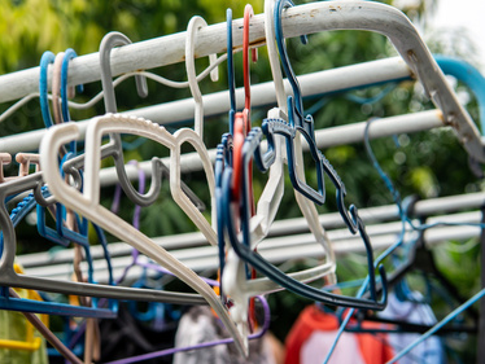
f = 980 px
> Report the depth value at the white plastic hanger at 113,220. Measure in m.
Around 1.095 meters.
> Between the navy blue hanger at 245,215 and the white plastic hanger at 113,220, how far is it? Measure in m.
Around 0.149 meters.
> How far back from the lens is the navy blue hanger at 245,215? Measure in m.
Around 1.061 meters.
